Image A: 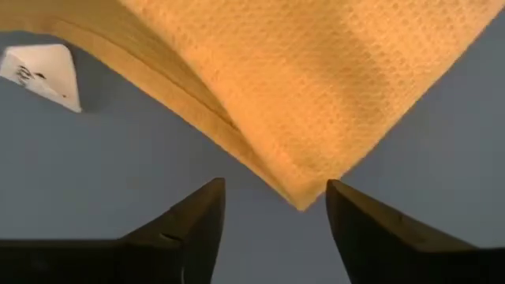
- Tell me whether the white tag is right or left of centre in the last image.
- Left
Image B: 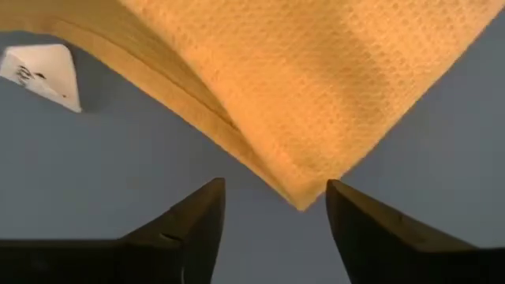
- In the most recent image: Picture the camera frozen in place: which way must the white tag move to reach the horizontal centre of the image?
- Right
